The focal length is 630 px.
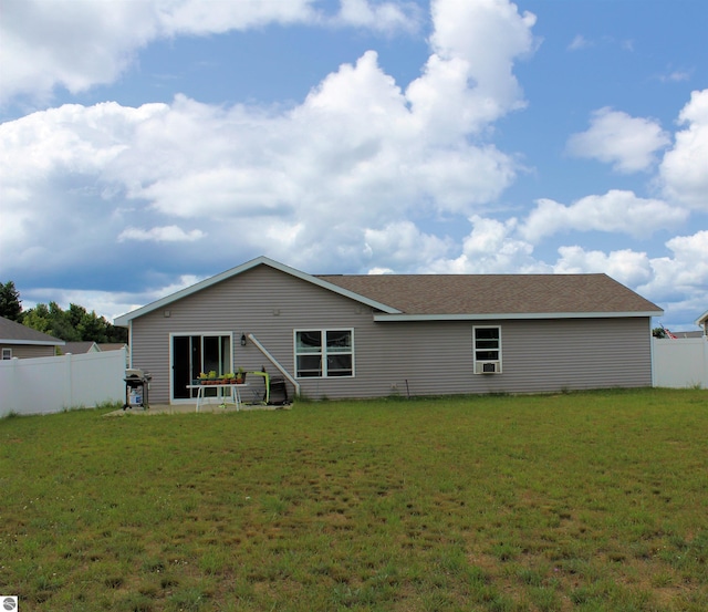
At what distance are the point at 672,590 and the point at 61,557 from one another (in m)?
4.40

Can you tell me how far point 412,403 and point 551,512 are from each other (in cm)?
993

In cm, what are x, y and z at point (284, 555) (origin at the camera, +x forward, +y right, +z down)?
(485, -53, 192)

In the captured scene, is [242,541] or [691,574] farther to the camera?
[242,541]

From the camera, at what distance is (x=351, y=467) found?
783cm

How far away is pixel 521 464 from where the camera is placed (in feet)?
25.6

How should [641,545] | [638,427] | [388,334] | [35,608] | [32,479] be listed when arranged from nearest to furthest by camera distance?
[35,608] → [641,545] → [32,479] → [638,427] → [388,334]

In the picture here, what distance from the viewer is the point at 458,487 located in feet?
22.3

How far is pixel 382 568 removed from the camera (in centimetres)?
455

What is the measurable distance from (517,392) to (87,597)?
50.0 feet

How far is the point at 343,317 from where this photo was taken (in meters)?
17.2

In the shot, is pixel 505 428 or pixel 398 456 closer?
pixel 398 456

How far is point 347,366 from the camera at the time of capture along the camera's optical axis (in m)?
17.3

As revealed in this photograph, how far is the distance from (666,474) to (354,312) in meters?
10.9

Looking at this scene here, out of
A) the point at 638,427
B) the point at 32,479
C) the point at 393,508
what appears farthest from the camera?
the point at 638,427

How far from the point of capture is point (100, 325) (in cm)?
7219

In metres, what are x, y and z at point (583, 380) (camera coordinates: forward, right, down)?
(18.28, 6.69, 2.16)

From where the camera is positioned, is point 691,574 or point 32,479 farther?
point 32,479

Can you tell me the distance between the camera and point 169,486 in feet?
23.0

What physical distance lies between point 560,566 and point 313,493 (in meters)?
2.85

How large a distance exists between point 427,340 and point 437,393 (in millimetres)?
1511

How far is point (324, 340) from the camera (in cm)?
1716

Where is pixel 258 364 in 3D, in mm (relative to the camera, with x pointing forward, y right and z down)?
(16812, -2564, 1571)
